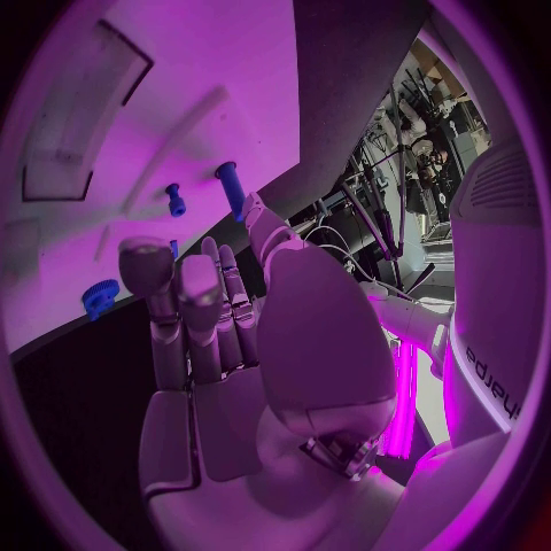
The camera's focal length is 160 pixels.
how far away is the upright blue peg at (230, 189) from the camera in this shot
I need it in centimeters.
I'd say 12.4 cm.

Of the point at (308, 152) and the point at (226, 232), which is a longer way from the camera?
That's the point at (226, 232).

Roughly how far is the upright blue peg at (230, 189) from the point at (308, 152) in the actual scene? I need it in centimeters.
Roughly 14.8 cm in a straight line.

